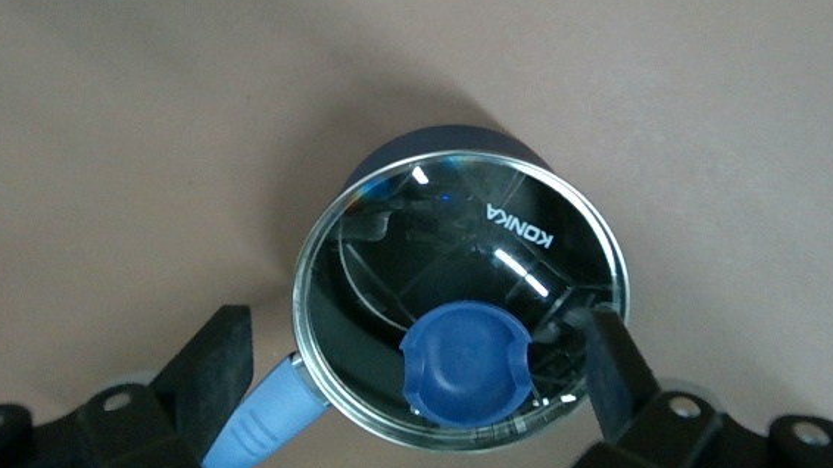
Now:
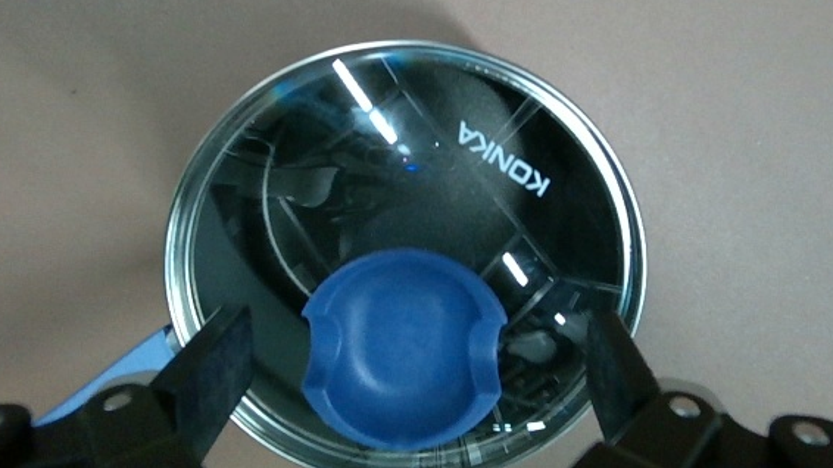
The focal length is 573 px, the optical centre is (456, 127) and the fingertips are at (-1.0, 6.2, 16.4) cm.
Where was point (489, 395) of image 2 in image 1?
[524, 387]
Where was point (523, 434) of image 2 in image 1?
[558, 405]
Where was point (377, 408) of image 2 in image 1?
[452, 401]
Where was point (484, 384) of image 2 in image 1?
[521, 381]
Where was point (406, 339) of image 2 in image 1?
[466, 356]
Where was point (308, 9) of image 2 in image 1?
[358, 103]
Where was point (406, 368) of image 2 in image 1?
[468, 374]
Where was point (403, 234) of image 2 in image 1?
[456, 281]
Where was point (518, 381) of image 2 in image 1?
[550, 367]
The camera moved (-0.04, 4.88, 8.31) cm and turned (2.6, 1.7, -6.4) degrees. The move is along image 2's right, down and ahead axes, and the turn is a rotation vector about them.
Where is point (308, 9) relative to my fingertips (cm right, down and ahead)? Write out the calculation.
Same point in image 1: (358, 103)
Lens distortion: small
Corrected for the turn = (358, 103) rotated by (-2.6, -1.7, 6.4) degrees = (342, 117)
Disparity in y = 117 - 9 = 108 px
Pixels from centre = 117 - 127 = -10 px
Depth = (focal length * move down - pixels from centre * move ahead) / disparity = (573 * 4.88 - (-10) * 8.31) / 108 = (2796.24 - (-83.1)) / 108 = 2879.34 / 108 = 26.7 cm
Right of the camera = (x - centre x) * depth / focal length = (308 - 456) * 26.7 / 573 = -6.9 cm
Down from the camera = (y - centre y) * depth / focal length = (9 - 127) * 26.7 / 573 = -5.5 cm
Offset = (right, down, depth) - fingertips = (-6.9, -5.5, 26.7) - (-1.0, 6.2, 16.4) = (-5.9, -11.7, 10.3) cm
If I closed now, would that point be between the fingertips? no
